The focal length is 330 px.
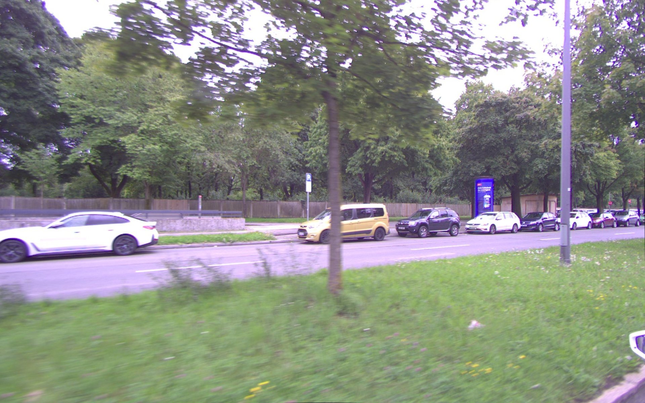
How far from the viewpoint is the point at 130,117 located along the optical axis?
78.0 ft

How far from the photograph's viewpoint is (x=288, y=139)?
29.8m

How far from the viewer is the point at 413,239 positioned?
1477 centimetres

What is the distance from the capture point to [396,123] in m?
4.57

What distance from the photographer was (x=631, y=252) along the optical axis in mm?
8620

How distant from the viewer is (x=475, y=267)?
20.5ft

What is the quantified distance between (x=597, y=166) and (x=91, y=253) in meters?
40.2

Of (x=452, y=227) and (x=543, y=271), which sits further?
(x=452, y=227)

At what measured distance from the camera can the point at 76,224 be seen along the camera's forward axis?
34.8 feet

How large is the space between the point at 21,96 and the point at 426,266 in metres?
31.6

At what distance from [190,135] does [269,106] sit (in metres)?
22.3

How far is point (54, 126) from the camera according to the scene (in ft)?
93.0

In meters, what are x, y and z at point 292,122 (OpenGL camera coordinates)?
(-0.52, 1.26, -5.34)

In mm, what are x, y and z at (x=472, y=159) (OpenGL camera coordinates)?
(13636, 3975, -30525)

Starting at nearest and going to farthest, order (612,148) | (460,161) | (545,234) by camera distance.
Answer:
1. (545,234)
2. (460,161)
3. (612,148)

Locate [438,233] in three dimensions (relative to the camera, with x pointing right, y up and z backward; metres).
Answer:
(6.63, -1.68, -19.23)

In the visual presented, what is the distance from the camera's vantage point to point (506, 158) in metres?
28.1

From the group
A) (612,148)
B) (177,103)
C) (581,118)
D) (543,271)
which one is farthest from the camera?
(612,148)

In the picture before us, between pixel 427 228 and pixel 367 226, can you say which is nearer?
pixel 367 226

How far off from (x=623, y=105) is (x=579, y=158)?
22.4m

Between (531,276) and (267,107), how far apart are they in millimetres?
5170

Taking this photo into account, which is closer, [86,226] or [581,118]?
[581,118]

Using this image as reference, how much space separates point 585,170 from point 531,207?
28.5m
